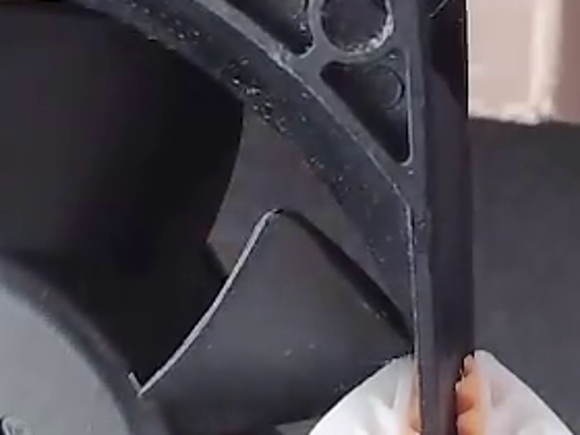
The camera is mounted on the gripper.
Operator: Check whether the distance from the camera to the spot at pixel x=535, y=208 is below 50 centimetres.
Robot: Yep.
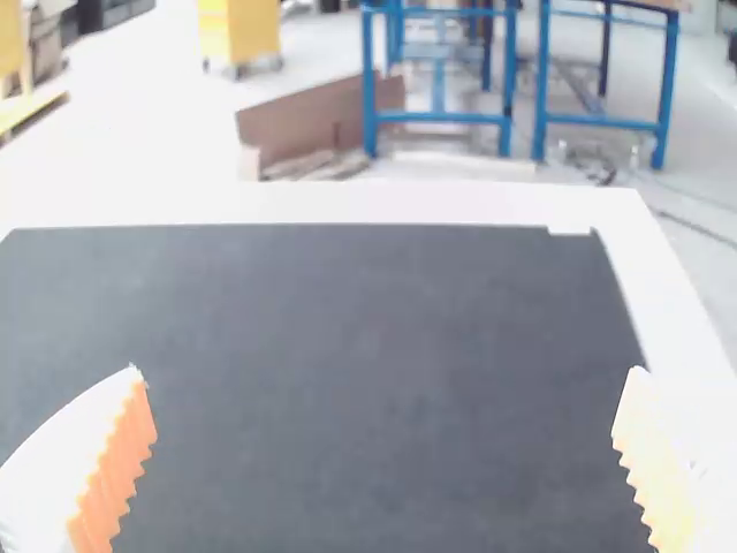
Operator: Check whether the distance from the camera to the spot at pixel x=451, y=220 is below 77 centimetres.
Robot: Nope.
